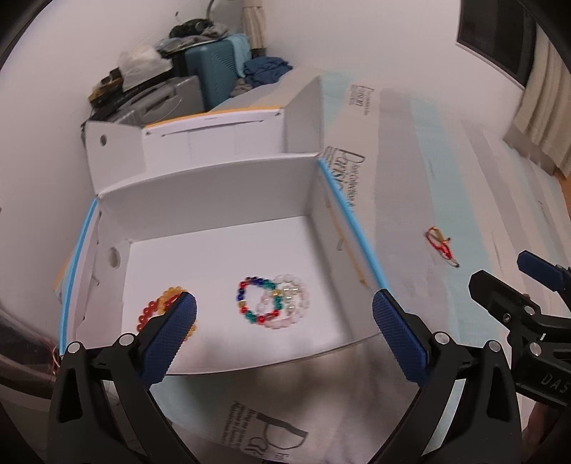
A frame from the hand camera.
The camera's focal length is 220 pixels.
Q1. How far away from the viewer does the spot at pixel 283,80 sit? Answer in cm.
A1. It's 83.3 centimeters away.

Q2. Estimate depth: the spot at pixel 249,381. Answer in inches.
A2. Estimated at 8.6 inches.

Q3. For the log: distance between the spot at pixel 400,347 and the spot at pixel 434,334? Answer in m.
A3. ~0.017 meters

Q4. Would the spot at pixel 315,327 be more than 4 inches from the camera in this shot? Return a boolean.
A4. True

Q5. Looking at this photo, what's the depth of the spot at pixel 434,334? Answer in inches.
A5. About 2.5 inches from the camera.

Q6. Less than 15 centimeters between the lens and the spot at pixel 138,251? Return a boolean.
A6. False

